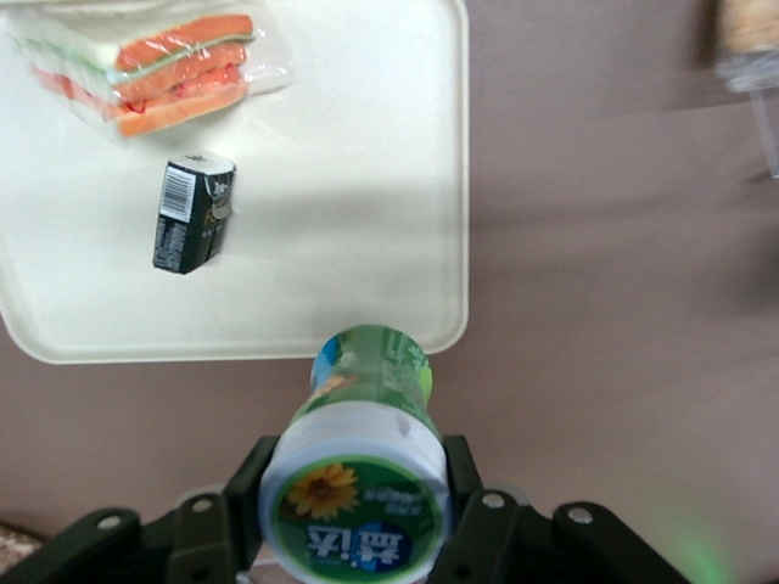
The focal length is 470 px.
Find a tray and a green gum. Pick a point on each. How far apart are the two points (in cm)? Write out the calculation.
Tray: at (365, 183), depth ≈ 34.2 cm
Green gum: at (360, 453), depth ≈ 11.7 cm
Offset in the image plane ≈ 12.1 cm
Depth offset = 34.2 - 11.7 = 22.5 cm
Straight-line distance = √(offset in the image plane² + depth offset²) = √(12.1² + 22.5²) = 25.5 cm
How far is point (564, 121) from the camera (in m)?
0.323
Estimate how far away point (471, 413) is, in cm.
41.5
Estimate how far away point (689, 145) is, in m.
0.325
